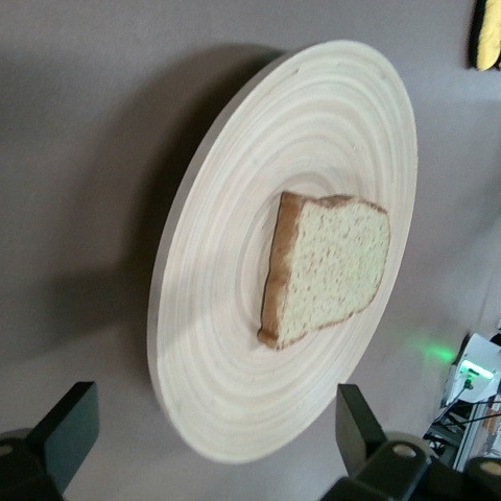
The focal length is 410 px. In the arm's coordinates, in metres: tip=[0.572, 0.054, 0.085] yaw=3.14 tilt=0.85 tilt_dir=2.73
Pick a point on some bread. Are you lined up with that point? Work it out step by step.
Bread: at (330, 244)
Spot straight below the gripper: (145, 356)
Gap right in the image ≈ 0.178 m
Gap up in the image ≈ 0.004 m
Image right, in the arm's axes = (cos(yaw), sin(yaw)) = (cos(3.14), sin(3.14)) = (-1.000, 0.002)
Image up, in the arm's axes = (-sin(yaw), cos(yaw)) = (-0.002, -1.000)
Move = gap right · image right + gap up · image up = 0.178 · (-1.000, 0.002) + 0.004 · (-0.002, -1.000) = (-0.178, -0.004) m
New position = tip + move = (0.572, 0.054) + (-0.178, -0.004) = (0.394, 0.050) m
Distance to move = √((-0.178)² + (-0.004)²) = 0.178 m
Lined up (within 0.02 m)? 0.178 ≥ 0.02, so no
